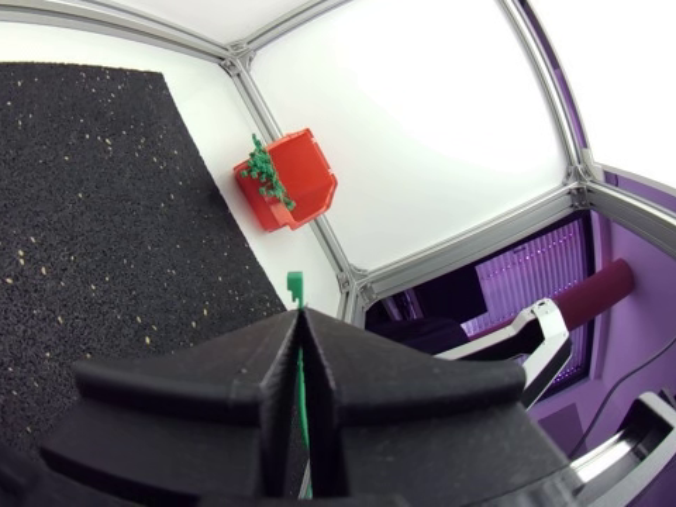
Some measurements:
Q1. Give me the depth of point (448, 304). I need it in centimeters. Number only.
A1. 203.7

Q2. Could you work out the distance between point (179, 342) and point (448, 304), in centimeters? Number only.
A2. 199.5

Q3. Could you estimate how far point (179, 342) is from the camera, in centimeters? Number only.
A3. 27.2

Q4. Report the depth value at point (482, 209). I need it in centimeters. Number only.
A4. 80.7

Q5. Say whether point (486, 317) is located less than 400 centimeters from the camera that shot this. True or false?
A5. true

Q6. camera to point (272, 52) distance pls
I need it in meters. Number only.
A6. 0.695

